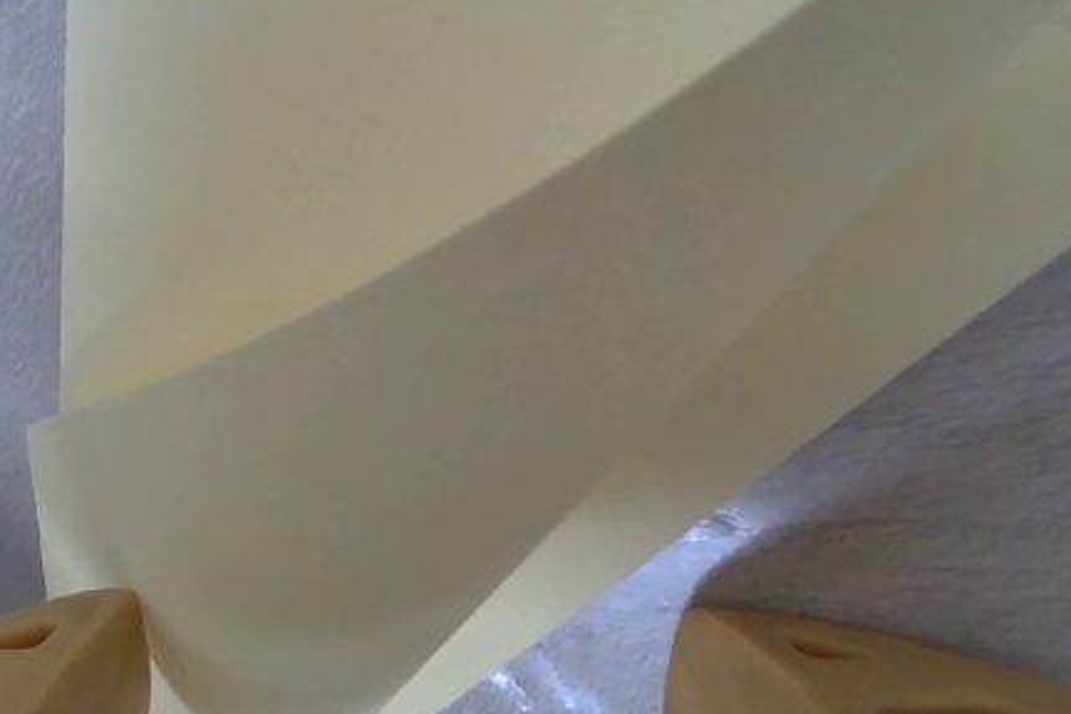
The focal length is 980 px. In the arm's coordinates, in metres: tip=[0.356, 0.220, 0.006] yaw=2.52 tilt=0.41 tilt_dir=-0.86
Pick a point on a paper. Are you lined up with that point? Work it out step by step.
Paper: at (430, 281)
Spot straight below the gripper: (436, 619)
Offset right in the picture ≈ 0.000 m
Offset up in the picture ≈ 0.036 m
Picture right, in the arm's axes = (cos(yaw), sin(yaw)) = (cos(2.52), sin(2.52)) = (-0.813, 0.582)
Picture up, in the arm's axes = (-sin(yaw), cos(yaw)) = (-0.582, -0.813)
Move = offset right · picture right + offset up · picture up = 0.000 · (-0.813, 0.582) + 0.036 · (-0.582, -0.813) = (-0.021, -0.029) m
New position = tip + move = (0.356, 0.220) + (-0.021, -0.029) = (0.335, 0.191) m
Distance to move = √((-0.021)² + (-0.029)²) = 0.036 m
Lined up (within 0.02 m)? 0.036 ≥ 0.02, so no
